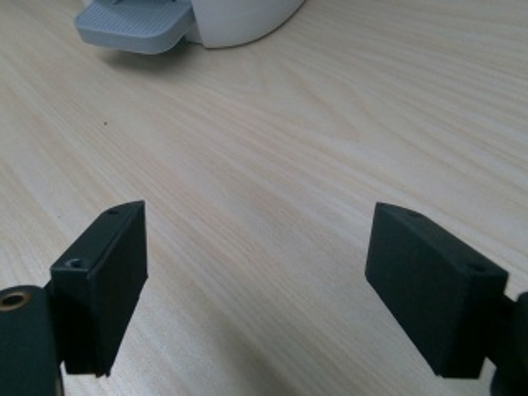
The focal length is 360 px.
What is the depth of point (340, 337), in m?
0.127
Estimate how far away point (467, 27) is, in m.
0.204
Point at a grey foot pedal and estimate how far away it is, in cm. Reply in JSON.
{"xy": [141, 27], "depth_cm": 19.6}
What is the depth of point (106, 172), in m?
0.185
